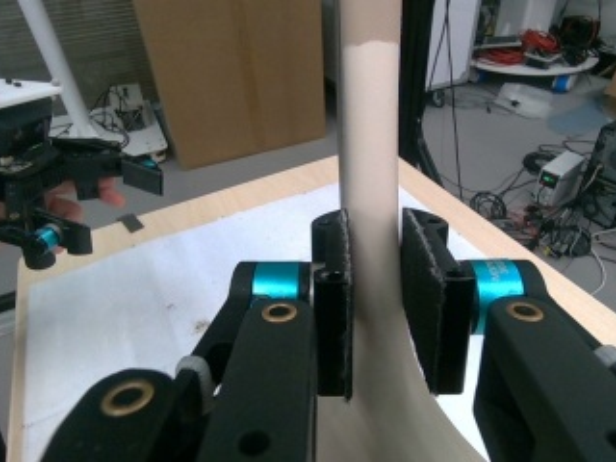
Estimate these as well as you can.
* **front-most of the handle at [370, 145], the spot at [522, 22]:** handle at [370, 145]
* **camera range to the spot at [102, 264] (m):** 0.544
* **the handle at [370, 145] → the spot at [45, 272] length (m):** 0.580
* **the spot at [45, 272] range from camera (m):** 0.552
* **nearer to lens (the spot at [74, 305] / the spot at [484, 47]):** spot at [74, 305]
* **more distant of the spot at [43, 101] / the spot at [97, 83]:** spot at [97, 83]
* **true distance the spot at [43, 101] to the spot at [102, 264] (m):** 0.261
